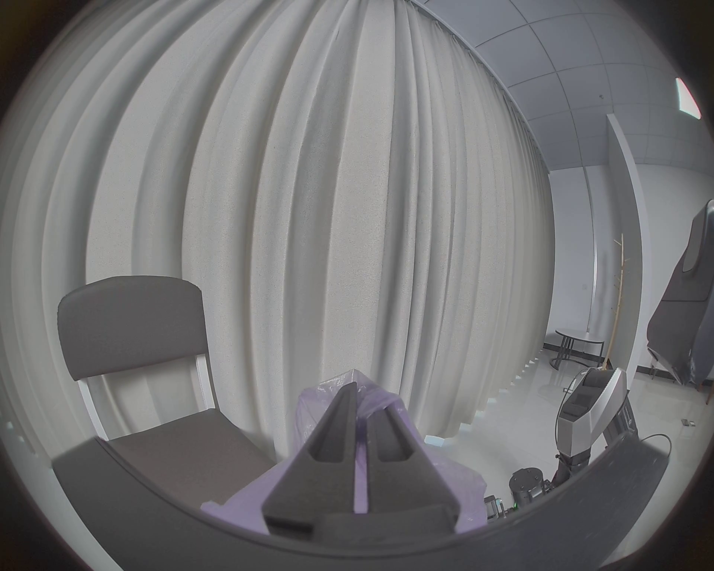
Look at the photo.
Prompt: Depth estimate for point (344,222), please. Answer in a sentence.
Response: The estimated depth of point (344,222) from the camera is 470 mm.

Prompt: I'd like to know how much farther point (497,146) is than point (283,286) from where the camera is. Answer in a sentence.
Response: The distance from the camera to point (497,146) exceeds that to point (283,286) by 432 mm.

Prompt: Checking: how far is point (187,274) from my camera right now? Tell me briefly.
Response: The scene depth at point (187,274) is 399 mm.

